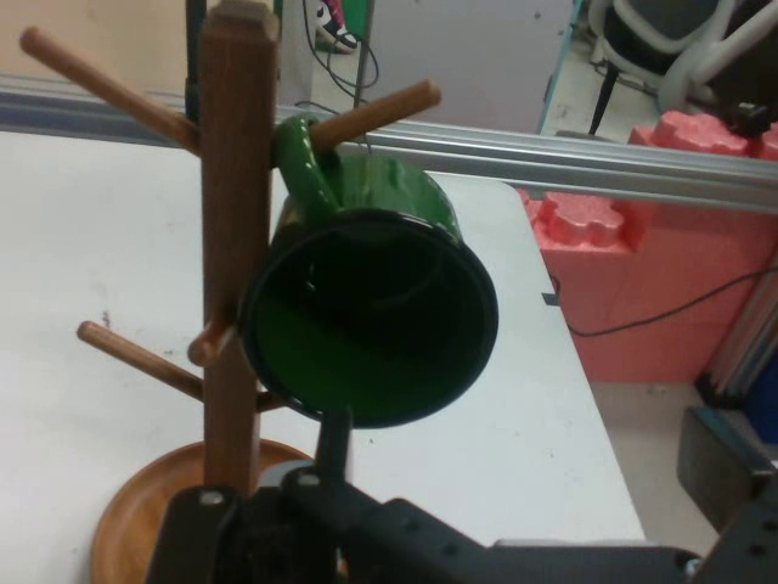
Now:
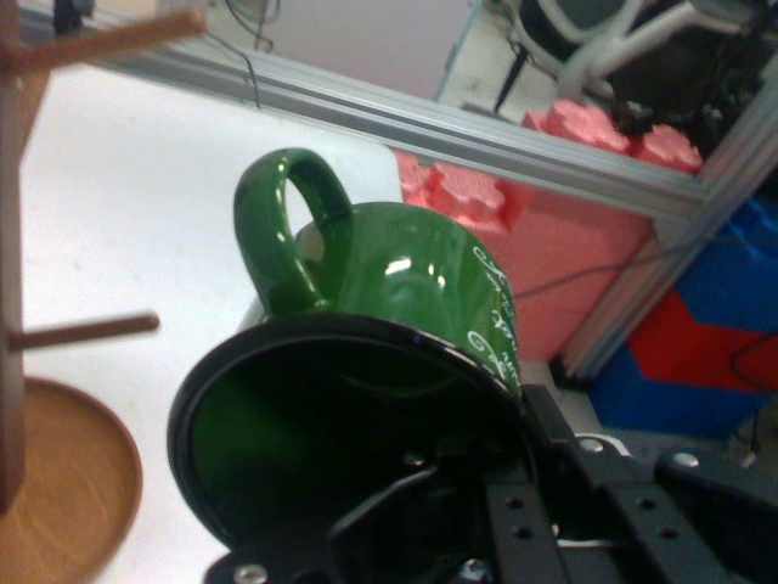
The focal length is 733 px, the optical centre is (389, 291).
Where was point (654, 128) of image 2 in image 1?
[772, 125]
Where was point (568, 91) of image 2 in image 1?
[671, 102]
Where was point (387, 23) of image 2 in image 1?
[481, 68]
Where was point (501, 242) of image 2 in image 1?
[627, 264]
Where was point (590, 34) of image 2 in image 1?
[685, 43]
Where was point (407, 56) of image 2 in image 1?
[504, 95]
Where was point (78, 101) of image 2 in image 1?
hidden
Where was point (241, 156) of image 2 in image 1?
hidden
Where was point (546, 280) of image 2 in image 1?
[679, 296]
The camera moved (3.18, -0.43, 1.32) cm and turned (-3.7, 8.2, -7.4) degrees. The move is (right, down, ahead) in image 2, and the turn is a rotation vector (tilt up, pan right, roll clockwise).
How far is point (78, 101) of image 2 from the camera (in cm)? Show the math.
Match in image 1: hidden, so can't triangulate
Depth ≈ 67.6 cm
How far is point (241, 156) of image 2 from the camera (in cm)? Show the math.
Match in image 1: hidden, so can't triangulate
Depth ≈ 70.3 cm
